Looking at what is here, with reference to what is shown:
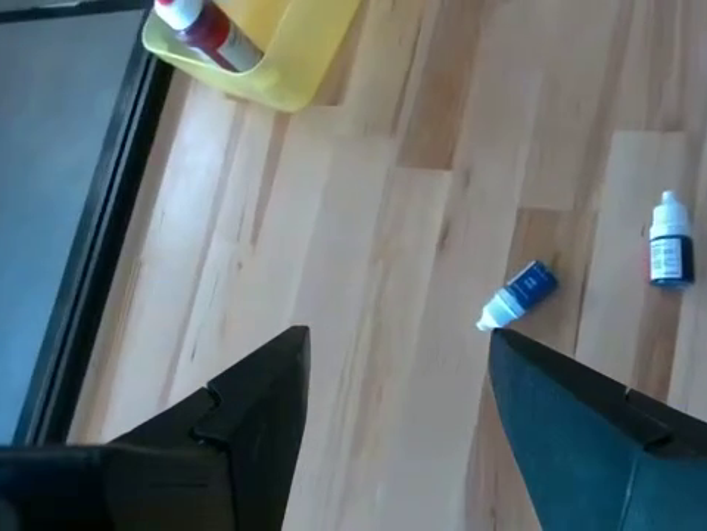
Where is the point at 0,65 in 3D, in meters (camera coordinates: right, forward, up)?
(-1.687, 2.307, 0.955)

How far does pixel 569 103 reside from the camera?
0.282 m

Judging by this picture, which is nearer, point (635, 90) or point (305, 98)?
point (635, 90)

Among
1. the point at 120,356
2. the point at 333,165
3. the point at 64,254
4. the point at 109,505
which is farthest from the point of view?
the point at 64,254

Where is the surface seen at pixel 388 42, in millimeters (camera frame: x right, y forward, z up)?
(25, 347, 163)

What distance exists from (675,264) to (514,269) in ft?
0.260

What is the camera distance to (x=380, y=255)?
1.026 ft

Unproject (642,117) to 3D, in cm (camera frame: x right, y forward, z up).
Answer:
(16.3, 26.3, 8.3)

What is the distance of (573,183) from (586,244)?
0.121 ft

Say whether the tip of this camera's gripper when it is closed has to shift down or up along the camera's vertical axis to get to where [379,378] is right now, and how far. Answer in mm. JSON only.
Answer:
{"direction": "down", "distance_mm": 50}

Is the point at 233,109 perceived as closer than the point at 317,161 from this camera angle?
No

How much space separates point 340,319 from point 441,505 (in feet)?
0.409

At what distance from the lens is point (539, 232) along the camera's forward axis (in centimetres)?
27.3

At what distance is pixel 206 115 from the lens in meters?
0.409

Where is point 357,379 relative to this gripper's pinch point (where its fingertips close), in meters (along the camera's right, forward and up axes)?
(-0.010, 0.191, -0.052)

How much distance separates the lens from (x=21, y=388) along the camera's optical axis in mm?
1738

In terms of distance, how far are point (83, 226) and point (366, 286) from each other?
1805 mm

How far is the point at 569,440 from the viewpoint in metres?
0.073

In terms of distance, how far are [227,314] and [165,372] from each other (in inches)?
2.74

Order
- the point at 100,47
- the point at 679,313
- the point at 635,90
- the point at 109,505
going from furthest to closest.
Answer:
the point at 100,47 → the point at 635,90 → the point at 679,313 → the point at 109,505

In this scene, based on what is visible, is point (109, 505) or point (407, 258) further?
point (407, 258)

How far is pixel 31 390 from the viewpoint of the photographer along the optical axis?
5.590 ft

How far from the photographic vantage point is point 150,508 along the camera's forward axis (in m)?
0.040

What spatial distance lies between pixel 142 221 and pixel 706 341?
1.340 feet

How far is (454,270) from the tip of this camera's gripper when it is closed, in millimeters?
188

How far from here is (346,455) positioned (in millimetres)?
292

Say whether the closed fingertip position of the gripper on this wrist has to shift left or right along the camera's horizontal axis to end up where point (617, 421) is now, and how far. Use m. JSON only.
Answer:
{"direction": "right", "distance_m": 0.024}
